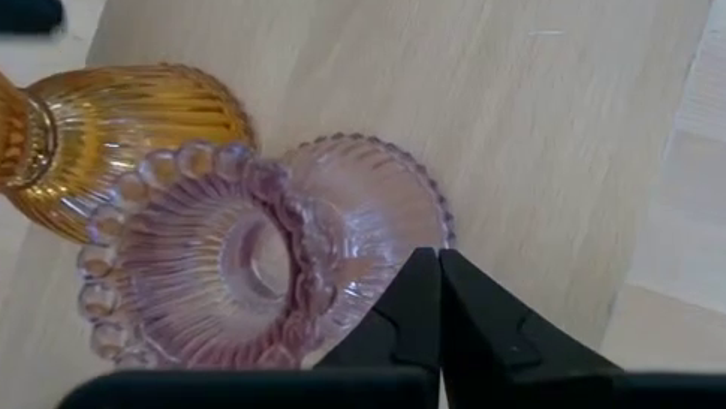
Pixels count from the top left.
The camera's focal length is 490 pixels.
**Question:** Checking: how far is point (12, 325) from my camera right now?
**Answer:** 18.1 centimetres

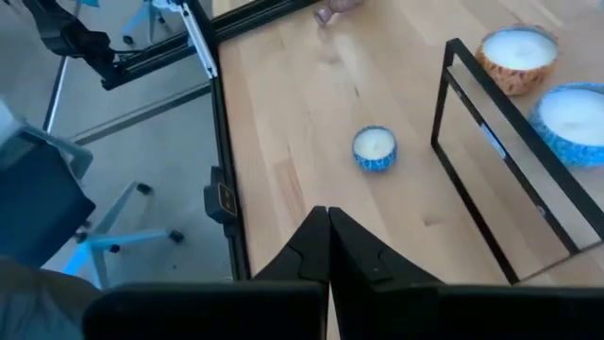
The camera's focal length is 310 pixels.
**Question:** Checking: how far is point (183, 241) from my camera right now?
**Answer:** 144.0 centimetres

